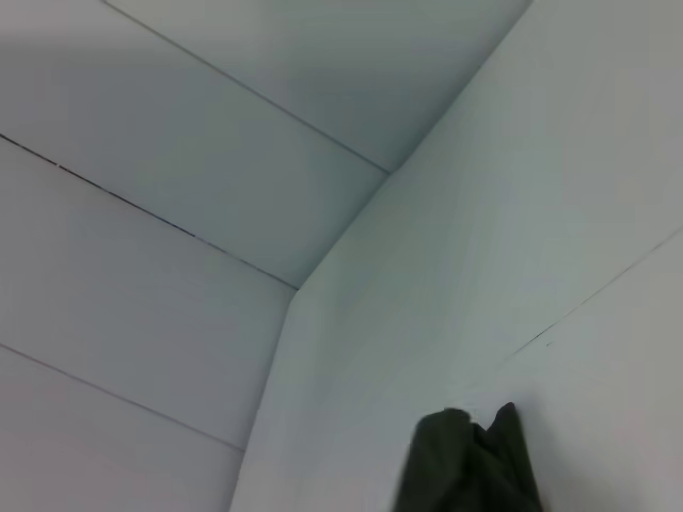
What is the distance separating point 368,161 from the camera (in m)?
1.122

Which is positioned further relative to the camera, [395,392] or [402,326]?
[402,326]

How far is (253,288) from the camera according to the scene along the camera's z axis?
130.9 centimetres

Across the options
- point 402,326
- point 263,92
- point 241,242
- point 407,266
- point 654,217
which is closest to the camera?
point 654,217

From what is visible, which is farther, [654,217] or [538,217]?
[538,217]

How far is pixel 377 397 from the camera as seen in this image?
0.707 m

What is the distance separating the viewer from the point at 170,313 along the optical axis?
1188mm

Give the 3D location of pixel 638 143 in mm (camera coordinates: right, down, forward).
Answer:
(222, -88, 499)

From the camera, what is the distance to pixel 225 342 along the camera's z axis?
121.0 cm

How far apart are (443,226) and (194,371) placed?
0.586 m

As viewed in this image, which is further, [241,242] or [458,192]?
[241,242]

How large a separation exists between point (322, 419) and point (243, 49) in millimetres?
578

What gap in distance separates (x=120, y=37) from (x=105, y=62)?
0.184 feet

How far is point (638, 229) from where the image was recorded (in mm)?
447

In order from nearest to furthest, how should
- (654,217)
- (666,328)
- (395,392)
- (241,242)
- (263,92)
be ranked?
1. (666,328)
2. (654,217)
3. (395,392)
4. (263,92)
5. (241,242)

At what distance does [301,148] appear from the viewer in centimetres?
112.2

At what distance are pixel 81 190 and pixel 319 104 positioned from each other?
0.504 metres

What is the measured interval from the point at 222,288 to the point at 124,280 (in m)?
0.185

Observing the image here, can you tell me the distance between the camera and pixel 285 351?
1190 mm

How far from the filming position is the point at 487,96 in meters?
0.872

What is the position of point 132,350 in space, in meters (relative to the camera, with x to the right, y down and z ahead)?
(-0.369, 0.158, 1.115)

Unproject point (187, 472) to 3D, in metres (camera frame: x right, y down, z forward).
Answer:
(-0.259, 0.344, 1.048)

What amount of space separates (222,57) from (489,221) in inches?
22.41
